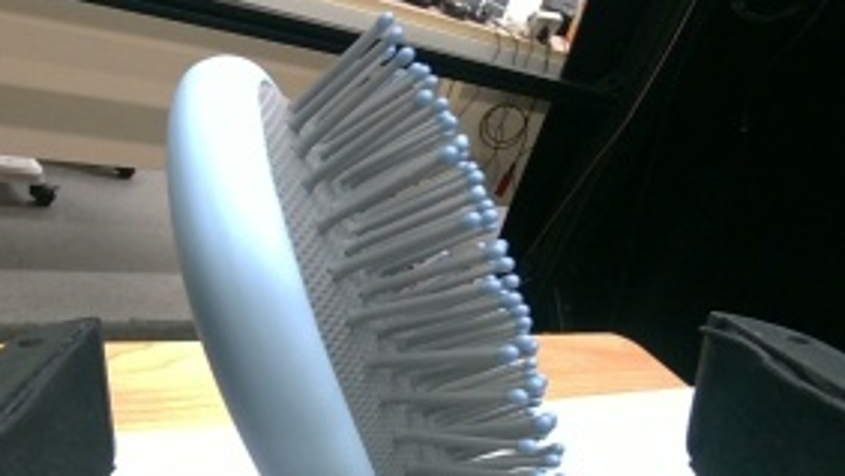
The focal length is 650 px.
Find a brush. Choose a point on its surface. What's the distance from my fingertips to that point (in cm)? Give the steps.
Where the fingertips would meet: at (389, 348), depth ≈ 11.4 cm
Brush: at (361, 312), depth ≈ 7.8 cm
Ahead = object depth - fingertip depth = 7.8 - 11.4 = -3.6 cm
Right of the fingertips ≈ -0.6 cm
Down from the fingertips ≈ -0.7 cm
Straight-line distance = √(ahead² + right² + down²) = √((-3.6)² + (-0.6)² + (-0.7)²) = 3.7 cm
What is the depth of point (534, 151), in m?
1.389
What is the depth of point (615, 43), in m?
1.225
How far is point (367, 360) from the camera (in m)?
0.079
